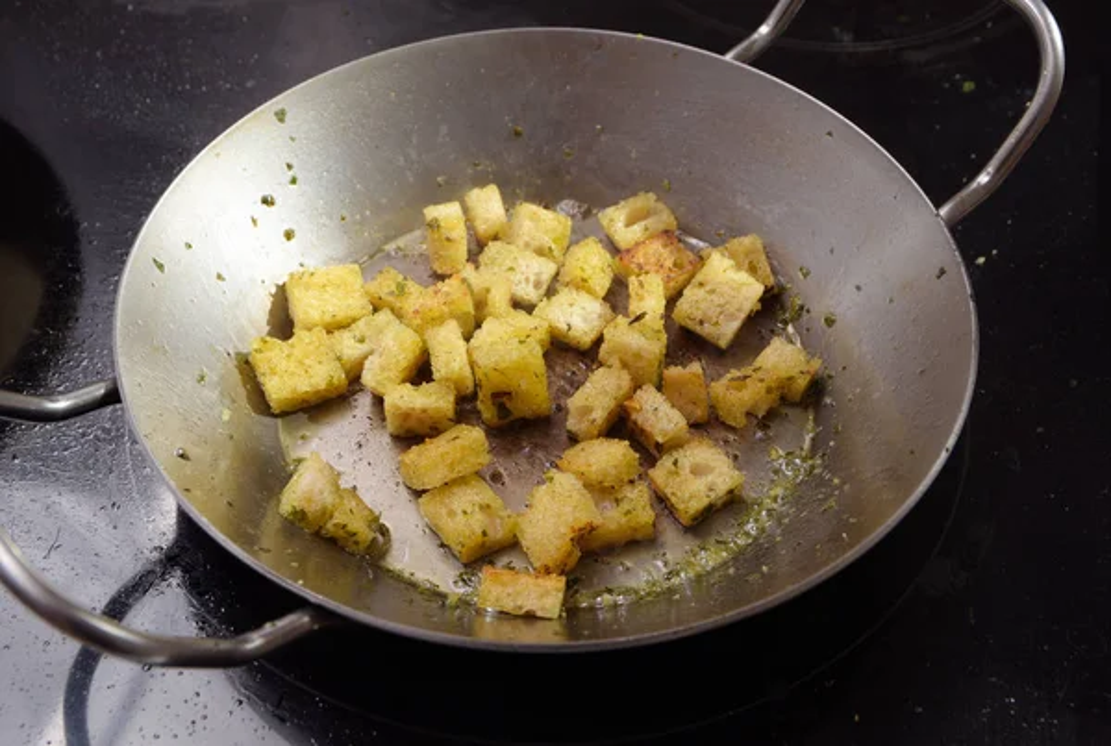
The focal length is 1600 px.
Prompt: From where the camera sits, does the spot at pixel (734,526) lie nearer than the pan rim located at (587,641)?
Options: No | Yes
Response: No

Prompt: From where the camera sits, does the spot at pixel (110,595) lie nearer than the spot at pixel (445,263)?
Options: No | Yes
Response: Yes

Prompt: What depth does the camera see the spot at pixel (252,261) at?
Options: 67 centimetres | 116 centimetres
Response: 67 centimetres

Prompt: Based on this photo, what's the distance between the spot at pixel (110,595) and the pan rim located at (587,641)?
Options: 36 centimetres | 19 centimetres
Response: 19 centimetres

